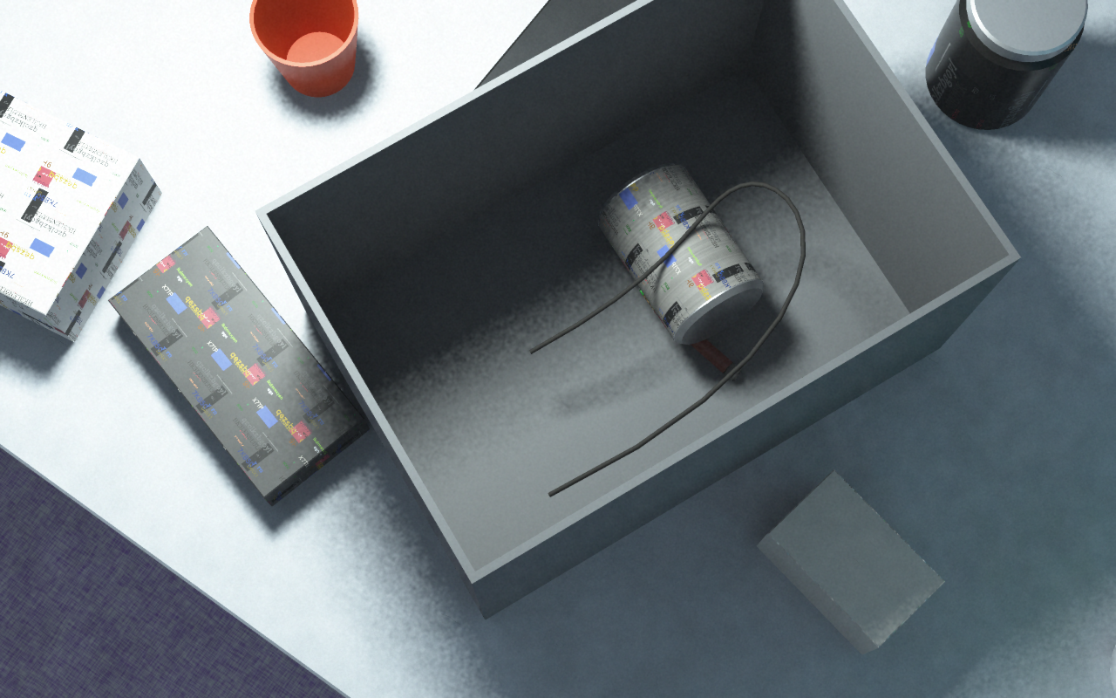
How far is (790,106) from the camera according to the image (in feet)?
4.10

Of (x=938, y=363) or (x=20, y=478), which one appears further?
(x=20, y=478)

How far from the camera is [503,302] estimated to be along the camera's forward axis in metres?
1.25

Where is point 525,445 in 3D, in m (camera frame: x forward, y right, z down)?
(1.222, -0.023, 0.068)

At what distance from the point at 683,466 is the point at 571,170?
0.32 metres

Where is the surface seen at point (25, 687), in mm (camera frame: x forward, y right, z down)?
(2045, -632, 401)

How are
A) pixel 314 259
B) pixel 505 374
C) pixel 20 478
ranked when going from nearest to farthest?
1. pixel 314 259
2. pixel 505 374
3. pixel 20 478

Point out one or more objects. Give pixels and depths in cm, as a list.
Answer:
- can (698, 265): 117.2 cm

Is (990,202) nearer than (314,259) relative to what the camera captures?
No

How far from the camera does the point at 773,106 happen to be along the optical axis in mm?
1281

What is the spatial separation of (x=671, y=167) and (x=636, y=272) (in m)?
0.08

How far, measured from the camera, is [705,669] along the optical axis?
118.7 centimetres

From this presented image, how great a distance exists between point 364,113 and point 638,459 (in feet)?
1.08

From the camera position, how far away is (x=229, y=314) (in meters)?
1.21

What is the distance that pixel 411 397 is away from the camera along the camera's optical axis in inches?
48.42

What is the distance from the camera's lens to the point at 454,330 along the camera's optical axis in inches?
48.91

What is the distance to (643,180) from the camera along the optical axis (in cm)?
119.3

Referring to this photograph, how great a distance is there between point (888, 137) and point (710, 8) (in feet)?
0.48
